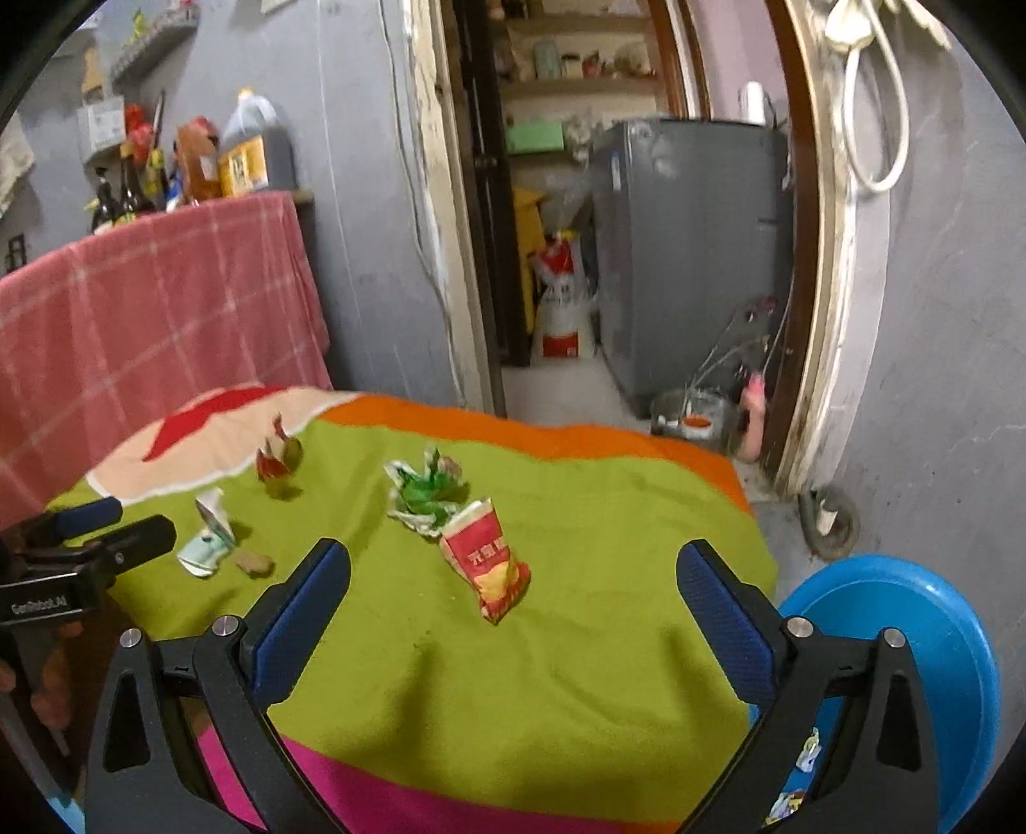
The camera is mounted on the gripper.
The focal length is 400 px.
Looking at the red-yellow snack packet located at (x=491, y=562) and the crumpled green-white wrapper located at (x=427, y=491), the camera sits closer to the red-yellow snack packet.
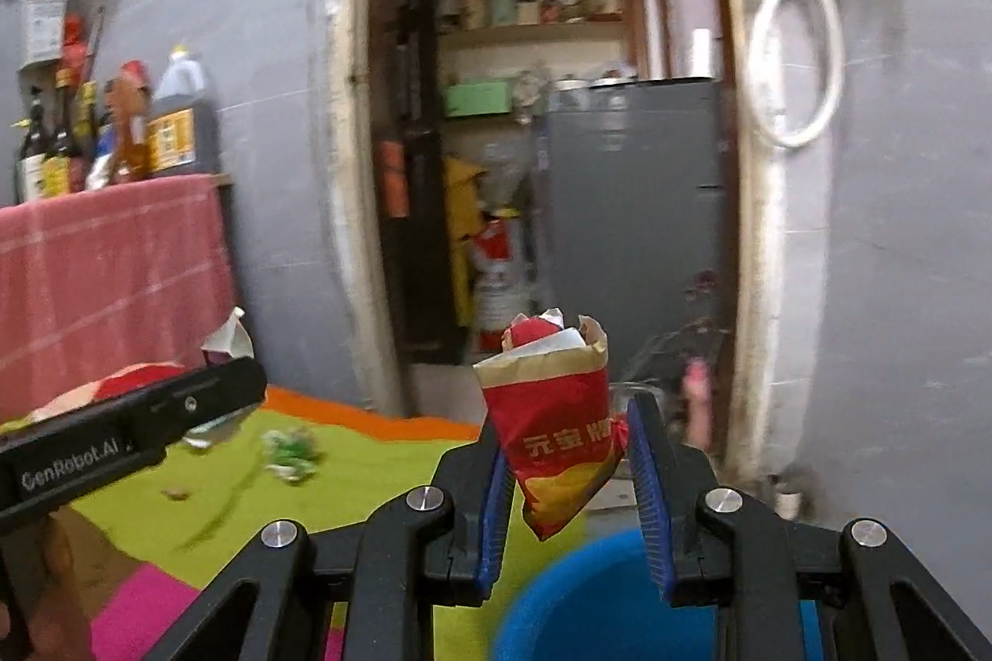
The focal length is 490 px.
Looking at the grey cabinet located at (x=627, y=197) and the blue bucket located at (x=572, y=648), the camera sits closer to the blue bucket.
